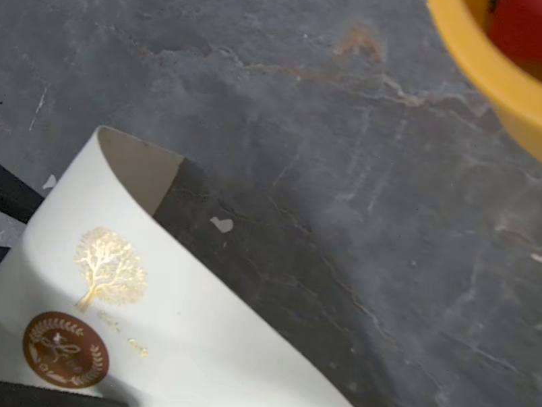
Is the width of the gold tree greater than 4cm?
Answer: No
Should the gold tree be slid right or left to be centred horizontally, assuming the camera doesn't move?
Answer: right
